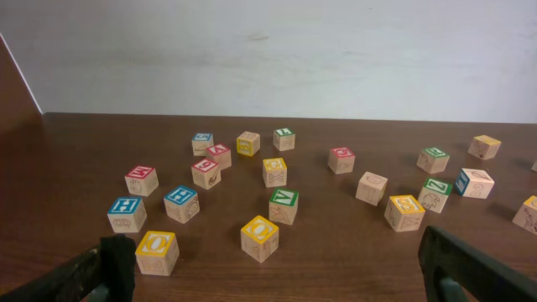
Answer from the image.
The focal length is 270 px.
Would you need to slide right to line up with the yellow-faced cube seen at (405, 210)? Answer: Yes.
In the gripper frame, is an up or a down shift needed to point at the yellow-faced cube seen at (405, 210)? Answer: Down.
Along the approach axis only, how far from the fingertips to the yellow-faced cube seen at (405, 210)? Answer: 7.4 inches.
